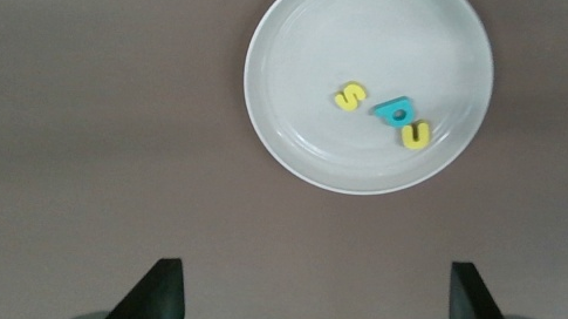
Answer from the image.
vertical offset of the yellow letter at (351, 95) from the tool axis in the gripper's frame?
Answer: 4.3 centimeters up
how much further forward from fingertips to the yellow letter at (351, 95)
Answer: 22.2 centimeters
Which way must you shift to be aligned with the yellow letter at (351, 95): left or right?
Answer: Right
